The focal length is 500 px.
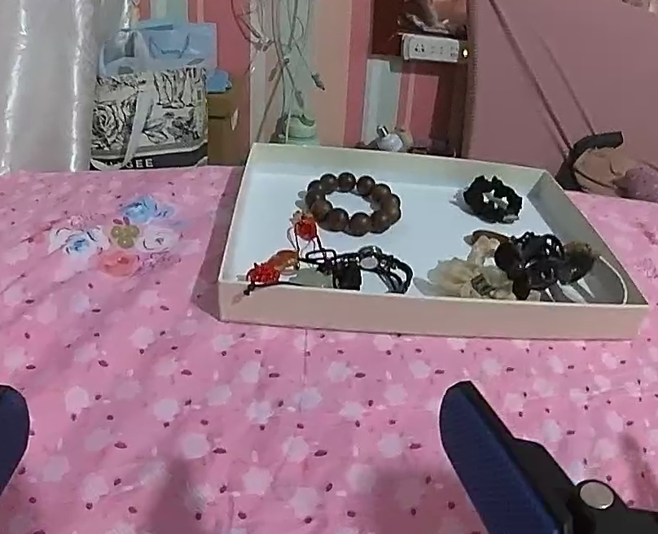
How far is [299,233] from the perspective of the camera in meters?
0.424

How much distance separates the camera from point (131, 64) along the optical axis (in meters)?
0.930

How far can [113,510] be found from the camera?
20.2 centimetres

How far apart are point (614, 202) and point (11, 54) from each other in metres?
0.785

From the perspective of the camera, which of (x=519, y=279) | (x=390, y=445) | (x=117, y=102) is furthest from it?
(x=117, y=102)

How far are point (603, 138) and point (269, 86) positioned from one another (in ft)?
2.940

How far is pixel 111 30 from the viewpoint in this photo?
1026 millimetres

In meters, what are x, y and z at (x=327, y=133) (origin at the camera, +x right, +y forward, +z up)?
(0.003, 1.268, 0.343)

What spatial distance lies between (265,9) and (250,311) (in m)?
0.996

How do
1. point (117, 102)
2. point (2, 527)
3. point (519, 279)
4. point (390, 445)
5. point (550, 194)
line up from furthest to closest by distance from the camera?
point (117, 102) > point (550, 194) > point (519, 279) > point (390, 445) > point (2, 527)

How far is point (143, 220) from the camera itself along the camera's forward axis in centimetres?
40.2

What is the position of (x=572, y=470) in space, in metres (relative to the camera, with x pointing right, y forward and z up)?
(0.146, 0.251, -0.116)

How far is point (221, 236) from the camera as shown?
0.410 m

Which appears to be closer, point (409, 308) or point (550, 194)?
point (409, 308)

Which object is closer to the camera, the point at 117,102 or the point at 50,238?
the point at 50,238

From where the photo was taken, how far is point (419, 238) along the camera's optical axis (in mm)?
441

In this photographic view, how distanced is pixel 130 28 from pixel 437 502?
3.828ft

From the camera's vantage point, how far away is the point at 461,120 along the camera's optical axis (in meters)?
1.214

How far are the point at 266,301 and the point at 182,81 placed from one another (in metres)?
0.604

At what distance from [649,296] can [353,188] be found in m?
0.312

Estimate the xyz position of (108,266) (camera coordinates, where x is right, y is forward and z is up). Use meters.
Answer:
(-0.164, 0.352, 0.000)

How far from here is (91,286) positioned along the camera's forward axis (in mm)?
329

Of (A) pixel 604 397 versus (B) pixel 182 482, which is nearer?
(B) pixel 182 482
